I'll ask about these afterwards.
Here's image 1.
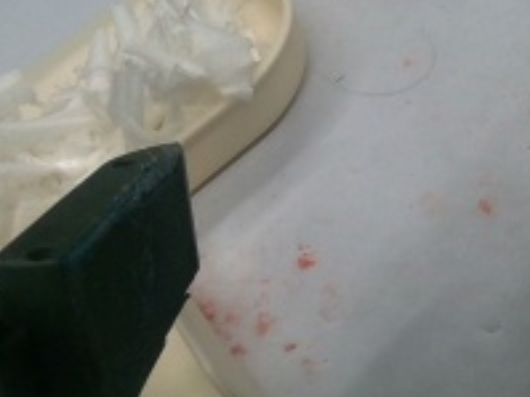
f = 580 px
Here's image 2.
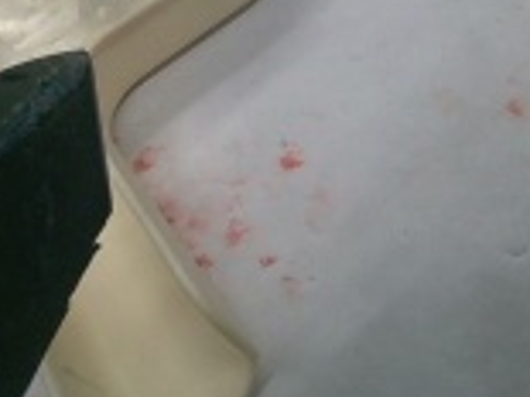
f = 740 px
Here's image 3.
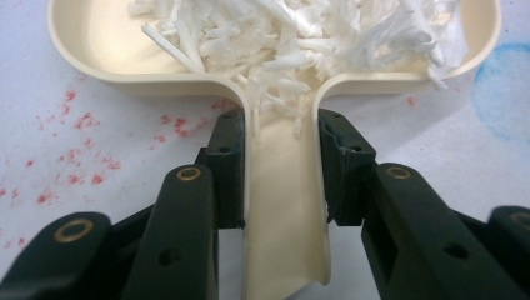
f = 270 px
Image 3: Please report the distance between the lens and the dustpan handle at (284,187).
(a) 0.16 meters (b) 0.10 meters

b

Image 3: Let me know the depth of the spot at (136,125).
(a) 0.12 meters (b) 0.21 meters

a

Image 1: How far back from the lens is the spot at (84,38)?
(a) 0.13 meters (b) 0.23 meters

b

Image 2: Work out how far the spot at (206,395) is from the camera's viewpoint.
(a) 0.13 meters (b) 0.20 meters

a

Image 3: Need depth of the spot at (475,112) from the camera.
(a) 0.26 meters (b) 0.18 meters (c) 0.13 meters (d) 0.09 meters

c

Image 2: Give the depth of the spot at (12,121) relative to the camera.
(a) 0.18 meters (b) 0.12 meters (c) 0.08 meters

c

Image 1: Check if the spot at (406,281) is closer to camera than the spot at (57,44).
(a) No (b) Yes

b

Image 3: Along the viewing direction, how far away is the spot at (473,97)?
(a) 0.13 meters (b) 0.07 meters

a

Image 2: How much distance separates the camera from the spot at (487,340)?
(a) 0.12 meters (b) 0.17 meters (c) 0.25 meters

a

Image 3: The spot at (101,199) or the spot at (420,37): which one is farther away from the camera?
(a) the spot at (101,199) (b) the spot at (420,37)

a

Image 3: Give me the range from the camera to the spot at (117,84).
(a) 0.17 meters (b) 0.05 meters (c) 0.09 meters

c

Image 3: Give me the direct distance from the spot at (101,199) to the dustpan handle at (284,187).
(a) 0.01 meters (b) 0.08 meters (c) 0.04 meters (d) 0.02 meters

b

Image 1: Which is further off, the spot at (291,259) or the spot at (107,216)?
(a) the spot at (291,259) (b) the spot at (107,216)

a

